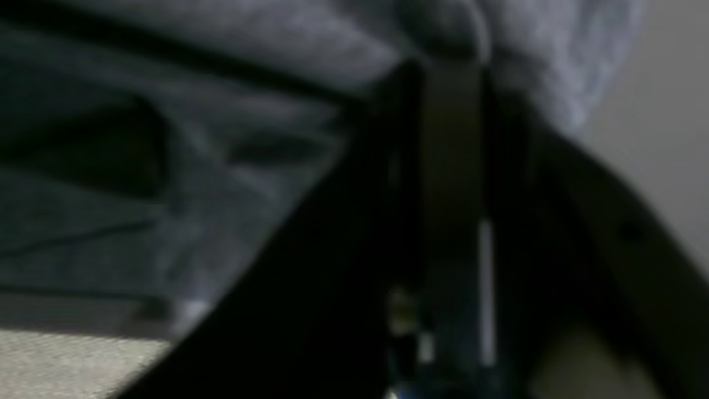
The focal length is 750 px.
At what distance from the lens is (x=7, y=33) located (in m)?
0.146

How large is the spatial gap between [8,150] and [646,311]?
0.133 m

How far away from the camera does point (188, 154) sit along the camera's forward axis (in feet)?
0.525

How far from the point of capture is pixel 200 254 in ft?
0.549

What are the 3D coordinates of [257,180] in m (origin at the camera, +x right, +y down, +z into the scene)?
(-0.019, -0.004, 0.160)

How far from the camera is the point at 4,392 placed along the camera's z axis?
1.036 meters

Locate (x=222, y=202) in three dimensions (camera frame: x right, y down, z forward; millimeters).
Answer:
(-26, 0, 163)

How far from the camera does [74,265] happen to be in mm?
169

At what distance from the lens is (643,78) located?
20.4 centimetres

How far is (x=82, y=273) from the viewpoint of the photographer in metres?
0.171

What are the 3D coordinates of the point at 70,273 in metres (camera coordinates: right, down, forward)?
(-0.058, 0.015, 0.171)

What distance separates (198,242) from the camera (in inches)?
6.55

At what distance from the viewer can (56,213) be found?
0.534 feet

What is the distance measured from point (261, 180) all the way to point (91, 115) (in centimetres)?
3.5
